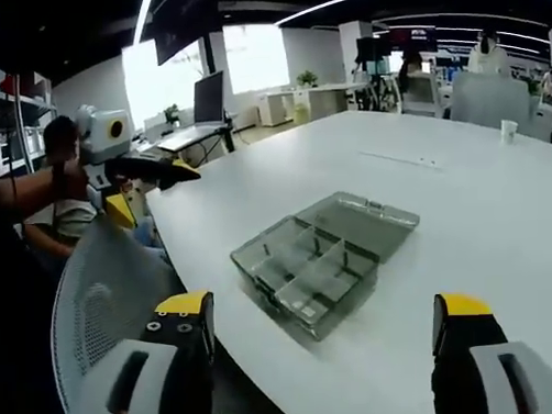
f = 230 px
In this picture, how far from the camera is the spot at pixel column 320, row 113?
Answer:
around 419 cm
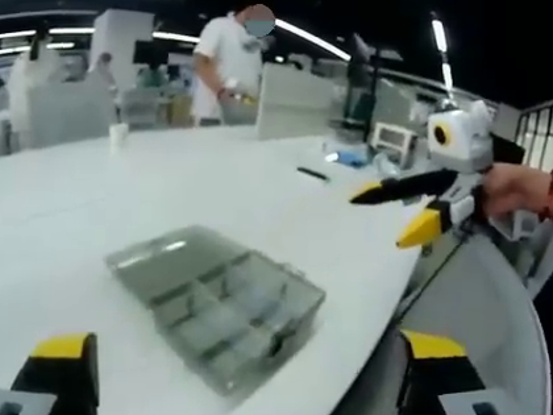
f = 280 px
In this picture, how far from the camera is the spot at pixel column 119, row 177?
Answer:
around 63 cm
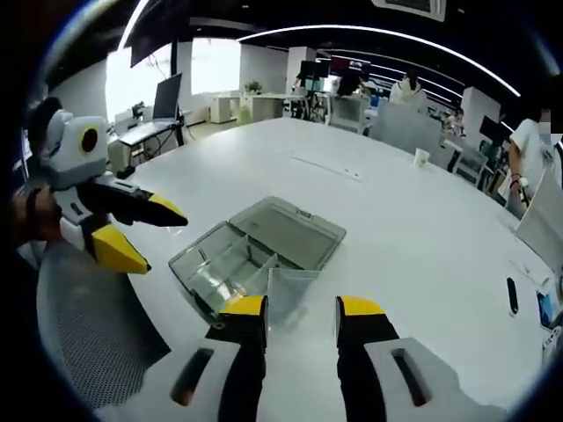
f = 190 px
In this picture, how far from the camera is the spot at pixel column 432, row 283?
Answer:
around 25 cm
